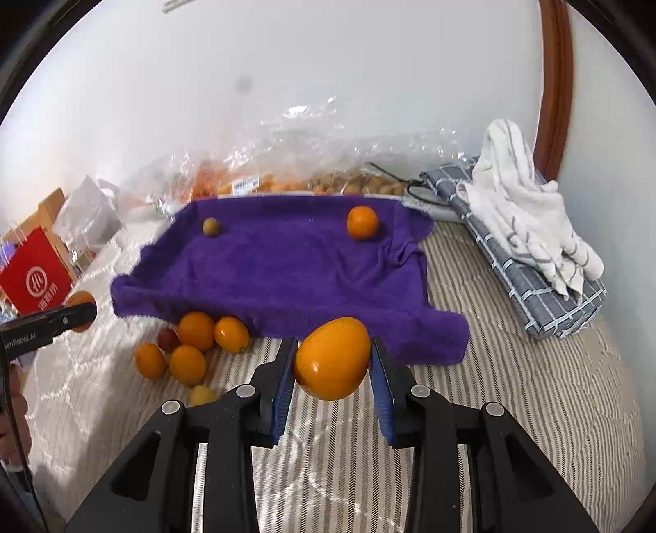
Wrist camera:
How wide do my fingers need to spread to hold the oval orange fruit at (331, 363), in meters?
Somewhere near 0.030 m.
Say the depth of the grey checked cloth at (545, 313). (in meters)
About 0.193 m.
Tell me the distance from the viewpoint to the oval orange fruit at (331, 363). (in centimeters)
Roughly 9.7 cm from the viewpoint.
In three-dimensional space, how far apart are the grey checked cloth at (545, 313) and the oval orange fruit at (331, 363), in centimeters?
Roughly 24.3 cm.
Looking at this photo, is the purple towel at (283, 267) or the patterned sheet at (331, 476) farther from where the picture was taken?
The purple towel.
